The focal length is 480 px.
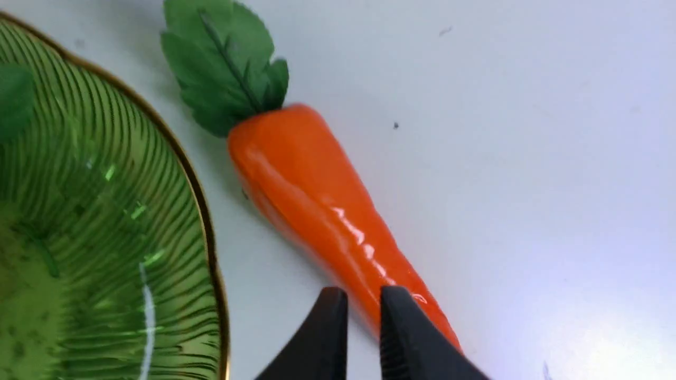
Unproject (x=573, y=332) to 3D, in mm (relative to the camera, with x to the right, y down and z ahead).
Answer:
(106, 62, 216)

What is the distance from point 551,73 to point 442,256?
0.340ft

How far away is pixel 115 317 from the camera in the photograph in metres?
0.190

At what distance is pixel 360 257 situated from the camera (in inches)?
7.18

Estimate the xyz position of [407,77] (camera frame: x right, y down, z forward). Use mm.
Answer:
(32, -55, 222)

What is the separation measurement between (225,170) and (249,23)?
62mm

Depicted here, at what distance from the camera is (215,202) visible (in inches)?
8.13

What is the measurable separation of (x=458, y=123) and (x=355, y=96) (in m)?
0.050

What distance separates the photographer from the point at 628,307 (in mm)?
220

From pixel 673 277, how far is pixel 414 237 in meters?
0.124

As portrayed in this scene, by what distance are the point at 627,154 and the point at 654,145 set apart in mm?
15

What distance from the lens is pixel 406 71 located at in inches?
8.77

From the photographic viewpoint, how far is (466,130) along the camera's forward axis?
22.2 cm

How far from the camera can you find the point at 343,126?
0.707ft

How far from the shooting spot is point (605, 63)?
234 mm

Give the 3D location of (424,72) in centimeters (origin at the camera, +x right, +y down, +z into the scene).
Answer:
(4.0, -5.7, 22.4)

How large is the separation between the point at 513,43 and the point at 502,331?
13.6 centimetres

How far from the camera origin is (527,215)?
22.1cm
